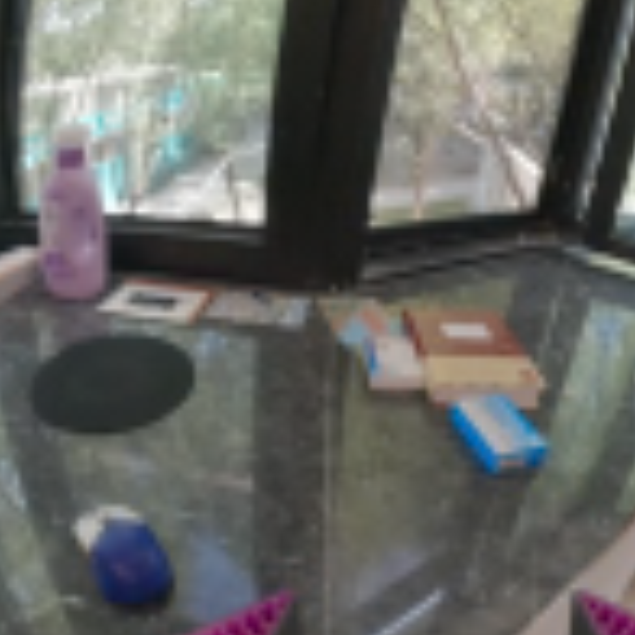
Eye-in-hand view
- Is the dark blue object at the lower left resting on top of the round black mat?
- No, it sits directly on the dark, shiny surface.
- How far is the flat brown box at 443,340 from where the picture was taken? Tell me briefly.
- The flat brown box at 443,340 appears at a camera distance of 76.8 cm.
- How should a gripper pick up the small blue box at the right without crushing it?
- Grip its opposite sides gently
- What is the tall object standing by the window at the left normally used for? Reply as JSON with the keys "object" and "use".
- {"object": "bottle", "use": "holding and dispensing liquid"}
